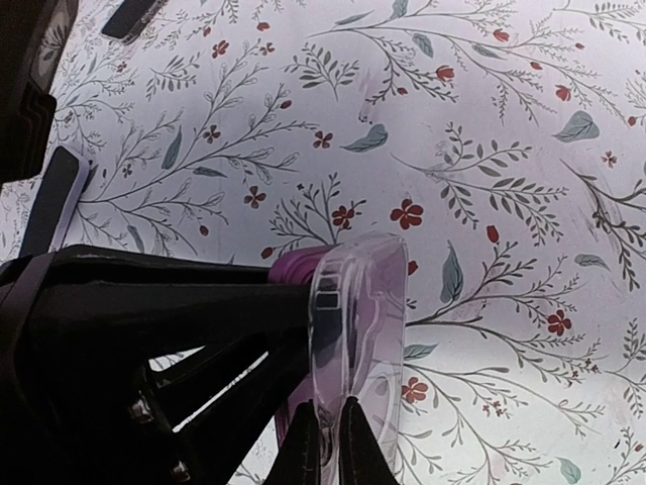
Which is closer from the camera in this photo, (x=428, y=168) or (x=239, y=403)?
(x=239, y=403)

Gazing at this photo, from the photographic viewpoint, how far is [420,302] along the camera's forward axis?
17.5cm

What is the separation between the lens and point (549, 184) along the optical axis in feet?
0.532

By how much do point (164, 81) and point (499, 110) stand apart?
10.19 inches

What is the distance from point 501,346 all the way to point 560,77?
0.168 metres

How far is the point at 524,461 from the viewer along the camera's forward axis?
145 millimetres

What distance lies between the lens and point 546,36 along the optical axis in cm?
16.9

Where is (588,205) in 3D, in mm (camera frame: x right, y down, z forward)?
(149, -20, 154)

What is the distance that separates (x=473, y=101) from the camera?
17.9cm

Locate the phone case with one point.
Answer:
(361,303)

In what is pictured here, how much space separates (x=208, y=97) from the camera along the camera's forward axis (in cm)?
23.3

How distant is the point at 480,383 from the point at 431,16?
0.231 metres

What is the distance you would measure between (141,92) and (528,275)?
0.325 metres

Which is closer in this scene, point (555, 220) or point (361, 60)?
point (555, 220)

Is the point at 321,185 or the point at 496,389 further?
the point at 321,185

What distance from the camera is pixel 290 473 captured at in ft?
0.196

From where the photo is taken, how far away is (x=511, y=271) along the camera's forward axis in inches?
6.44

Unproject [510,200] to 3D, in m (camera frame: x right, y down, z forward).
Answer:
(0.101, -0.022, 0.168)
